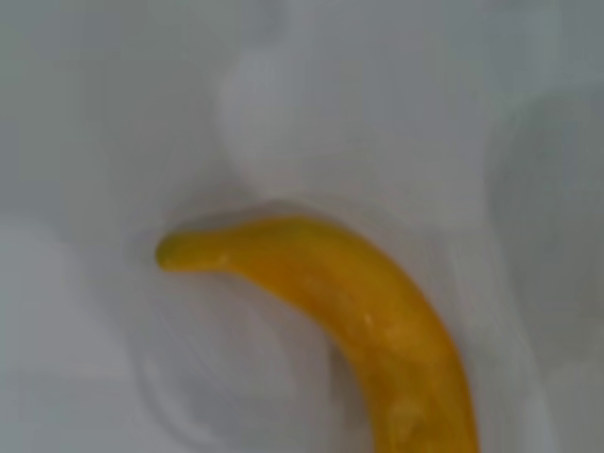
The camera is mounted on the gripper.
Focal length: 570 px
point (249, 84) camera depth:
21.1 cm
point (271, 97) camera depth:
21.2 cm
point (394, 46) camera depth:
22.1 cm
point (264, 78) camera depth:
21.2 cm
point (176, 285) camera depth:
21.0 cm
